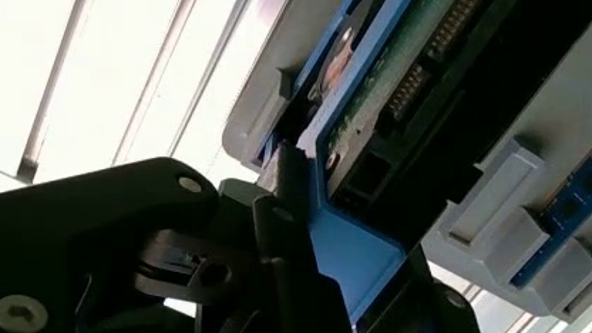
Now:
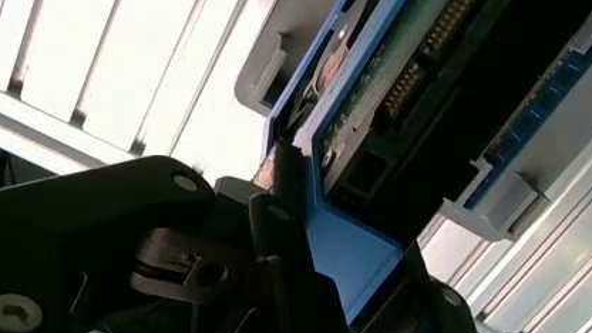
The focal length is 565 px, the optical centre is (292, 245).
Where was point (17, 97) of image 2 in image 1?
out of view
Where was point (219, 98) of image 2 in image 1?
[202, 149]
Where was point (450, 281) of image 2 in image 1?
out of view
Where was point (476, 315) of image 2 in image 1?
out of view
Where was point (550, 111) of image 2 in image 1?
out of view
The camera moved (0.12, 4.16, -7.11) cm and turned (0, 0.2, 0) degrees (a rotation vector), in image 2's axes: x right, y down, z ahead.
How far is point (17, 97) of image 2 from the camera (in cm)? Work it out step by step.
Same point in image 1: out of view, so can't triangulate
Depth: about 34.5 cm
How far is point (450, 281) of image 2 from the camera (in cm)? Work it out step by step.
Same point in image 1: out of view, so can't triangulate
Depth: about 41.3 cm
